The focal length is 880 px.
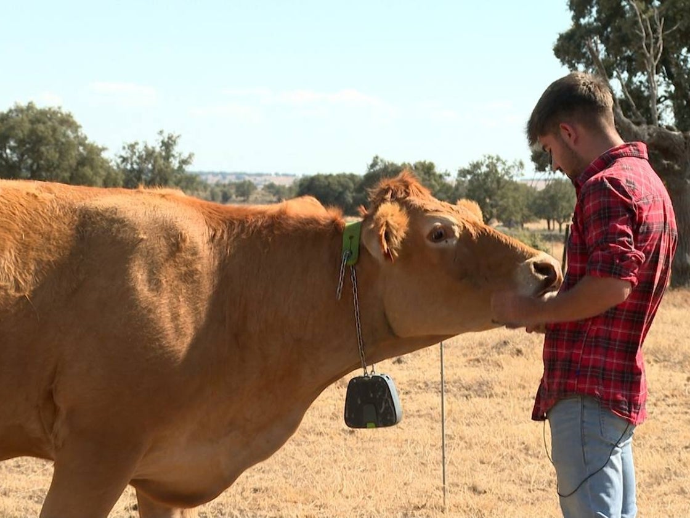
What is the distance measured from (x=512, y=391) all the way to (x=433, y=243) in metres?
6.41

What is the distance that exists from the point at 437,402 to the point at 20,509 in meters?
4.99

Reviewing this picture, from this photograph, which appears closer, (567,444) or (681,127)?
(567,444)

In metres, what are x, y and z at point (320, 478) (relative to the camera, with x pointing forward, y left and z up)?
(7.29, 0.20, -1.81)

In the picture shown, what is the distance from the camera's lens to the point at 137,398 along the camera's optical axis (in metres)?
4.10

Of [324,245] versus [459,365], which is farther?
[459,365]

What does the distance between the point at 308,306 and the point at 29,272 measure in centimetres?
139

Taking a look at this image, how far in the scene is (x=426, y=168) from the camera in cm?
4373

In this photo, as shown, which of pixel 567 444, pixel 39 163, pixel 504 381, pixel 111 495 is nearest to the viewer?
pixel 567 444

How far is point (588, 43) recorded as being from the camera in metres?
24.2

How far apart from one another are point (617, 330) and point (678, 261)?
22375mm

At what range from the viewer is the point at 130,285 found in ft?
13.8

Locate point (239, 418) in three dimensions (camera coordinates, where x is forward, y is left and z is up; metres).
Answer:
(4.49, 0.54, -0.81)

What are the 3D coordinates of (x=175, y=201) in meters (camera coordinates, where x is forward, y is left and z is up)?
(4.71, 0.90, 0.30)

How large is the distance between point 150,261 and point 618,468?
2.34 meters

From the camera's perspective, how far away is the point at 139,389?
4111 mm

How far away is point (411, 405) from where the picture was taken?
9.96 meters

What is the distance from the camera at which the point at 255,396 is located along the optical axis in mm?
4522

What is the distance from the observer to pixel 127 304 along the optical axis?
4.16m

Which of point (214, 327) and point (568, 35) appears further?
point (568, 35)

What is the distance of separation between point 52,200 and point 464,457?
4765 mm

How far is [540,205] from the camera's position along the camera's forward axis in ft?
205

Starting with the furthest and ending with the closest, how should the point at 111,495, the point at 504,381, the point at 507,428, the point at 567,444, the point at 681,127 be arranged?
the point at 681,127 → the point at 504,381 → the point at 507,428 → the point at 111,495 → the point at 567,444
